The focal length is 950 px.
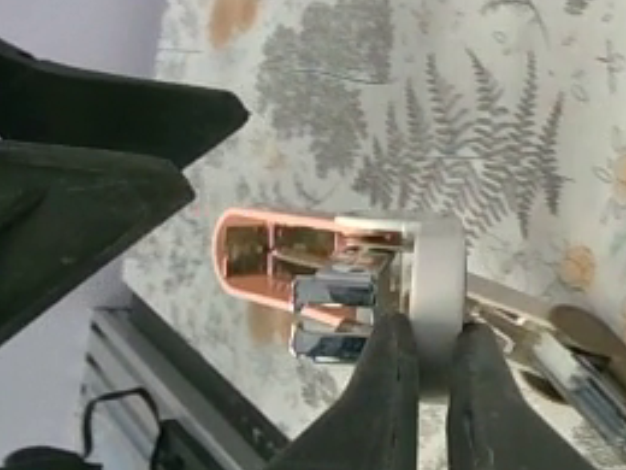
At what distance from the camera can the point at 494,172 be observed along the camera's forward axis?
401mm

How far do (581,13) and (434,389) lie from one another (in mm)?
287

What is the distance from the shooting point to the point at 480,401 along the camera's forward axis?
105mm

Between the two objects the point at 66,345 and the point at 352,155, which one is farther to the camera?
the point at 66,345

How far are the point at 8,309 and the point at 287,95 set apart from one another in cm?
34.4

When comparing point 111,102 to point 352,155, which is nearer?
point 111,102

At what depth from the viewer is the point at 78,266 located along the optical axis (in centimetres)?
24.8

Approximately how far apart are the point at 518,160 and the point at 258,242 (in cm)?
19.4

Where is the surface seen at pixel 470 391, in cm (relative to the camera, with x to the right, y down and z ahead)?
(1.8, 1.8, 10.8)

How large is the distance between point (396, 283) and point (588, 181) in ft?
0.69

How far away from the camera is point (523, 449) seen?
90 millimetres

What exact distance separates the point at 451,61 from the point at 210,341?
294mm

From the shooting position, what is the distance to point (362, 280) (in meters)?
0.17

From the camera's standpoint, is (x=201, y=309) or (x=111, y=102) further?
(x=201, y=309)

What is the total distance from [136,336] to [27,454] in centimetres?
22.7

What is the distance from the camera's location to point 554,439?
0.09m

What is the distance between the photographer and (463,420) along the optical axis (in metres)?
0.10

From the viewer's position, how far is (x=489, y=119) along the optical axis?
1.328ft

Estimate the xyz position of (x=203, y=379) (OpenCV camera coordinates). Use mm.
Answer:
(-72, 98, 658)

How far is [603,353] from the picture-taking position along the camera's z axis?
1.054 feet

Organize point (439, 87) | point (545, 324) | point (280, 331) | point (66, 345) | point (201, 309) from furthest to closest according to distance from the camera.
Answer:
point (66, 345) > point (201, 309) > point (280, 331) > point (439, 87) > point (545, 324)

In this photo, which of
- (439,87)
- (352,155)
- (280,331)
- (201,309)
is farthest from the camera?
(201,309)

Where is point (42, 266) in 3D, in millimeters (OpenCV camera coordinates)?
(-67, 8, 249)
